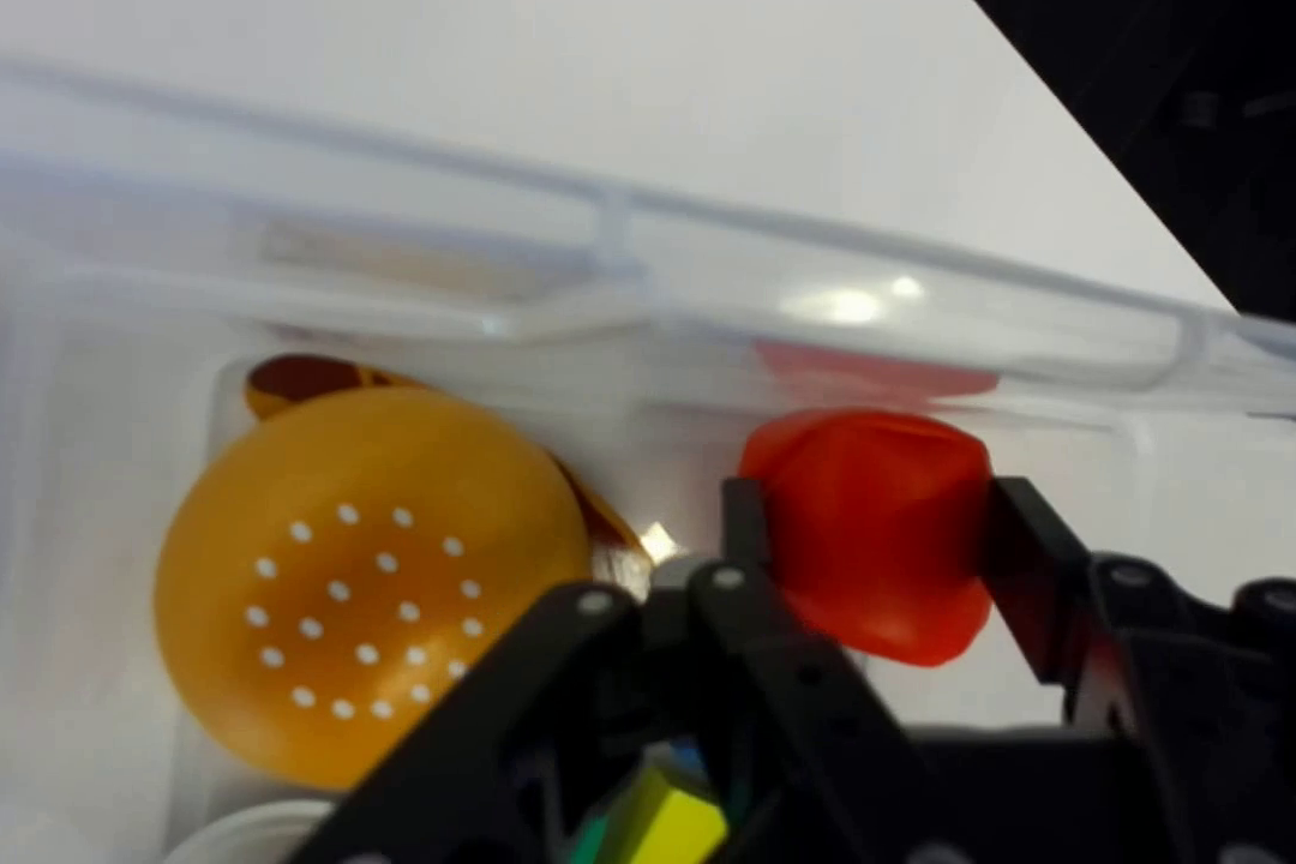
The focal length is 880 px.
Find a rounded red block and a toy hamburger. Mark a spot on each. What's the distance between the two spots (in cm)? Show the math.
Rounded red block: pixel (875, 546), depth ≈ 15.7 cm
Toy hamburger: pixel (361, 576), depth ≈ 14.0 cm
Difference in the image plane ≈ 8.5 cm
Depth difference = 15.7 - 14.0 = 1.7 cm
Distance = √(difference in the image plane² + depth difference²) = √(8.5² + 1.7²) = 8.7 cm
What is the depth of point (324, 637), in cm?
13.9
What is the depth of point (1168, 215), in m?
1.219
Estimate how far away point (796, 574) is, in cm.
15.8
